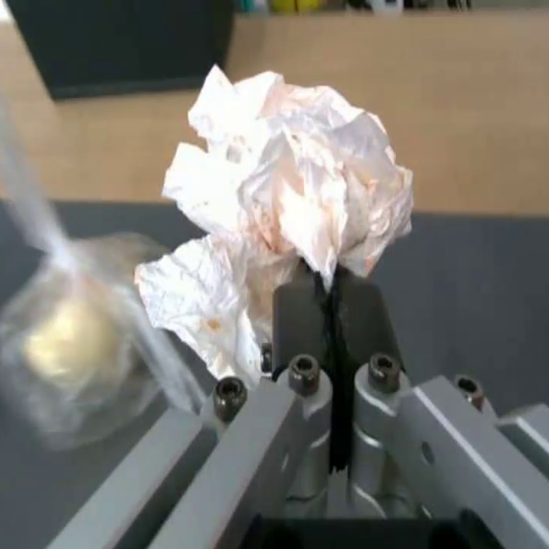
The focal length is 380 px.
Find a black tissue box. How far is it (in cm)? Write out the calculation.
Position in the image: (93, 47)
Endpoints: (28, 49), (227, 49)
Span in the image = 227 − 28 = 199 px
Actual span ≈ 20.0 cm
Depth = focal length × actual span ÷ span in the image = 380 × 20.0 ÷ 199 = 38.2 cm
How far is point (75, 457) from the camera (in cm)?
23.6
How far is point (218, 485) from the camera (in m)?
0.065
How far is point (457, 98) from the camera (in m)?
0.396
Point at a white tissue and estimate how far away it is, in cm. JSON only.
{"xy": [297, 177], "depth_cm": 13.6}
